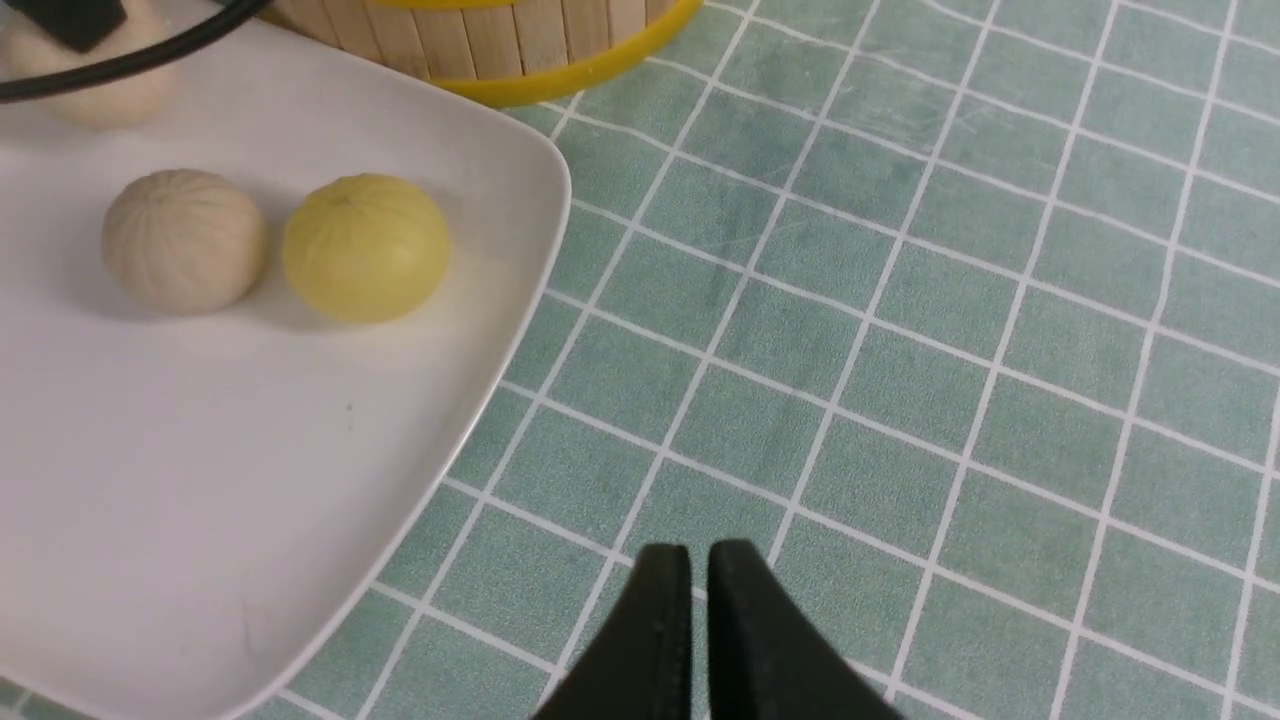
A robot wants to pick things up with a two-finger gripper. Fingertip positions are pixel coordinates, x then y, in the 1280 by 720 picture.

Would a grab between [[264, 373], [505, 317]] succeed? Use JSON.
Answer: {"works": false, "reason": "slips"}

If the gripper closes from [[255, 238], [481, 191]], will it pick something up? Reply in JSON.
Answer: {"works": false, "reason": "slips"}

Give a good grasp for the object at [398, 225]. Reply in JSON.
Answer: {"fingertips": [[276, 316], [474, 214]]}

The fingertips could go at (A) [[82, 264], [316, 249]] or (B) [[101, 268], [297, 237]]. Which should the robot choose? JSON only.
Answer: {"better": "B", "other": "blocked"}

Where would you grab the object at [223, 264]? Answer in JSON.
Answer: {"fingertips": [[109, 321], [285, 195]]}

